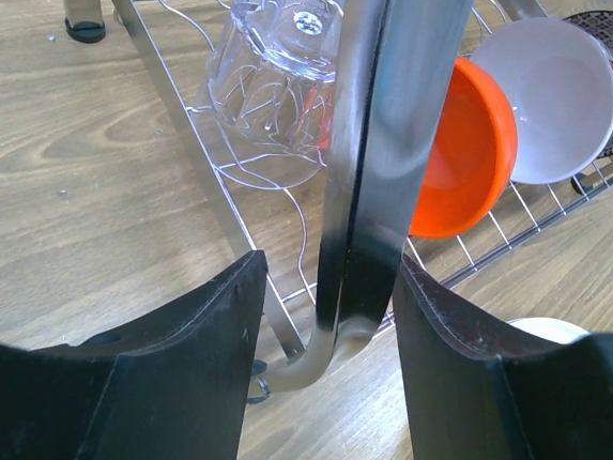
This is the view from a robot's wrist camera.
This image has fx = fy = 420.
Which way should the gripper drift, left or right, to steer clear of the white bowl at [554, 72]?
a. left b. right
a. left
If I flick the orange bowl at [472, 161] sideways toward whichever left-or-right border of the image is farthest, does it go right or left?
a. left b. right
a. left
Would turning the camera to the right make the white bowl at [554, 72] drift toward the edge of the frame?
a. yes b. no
b. no
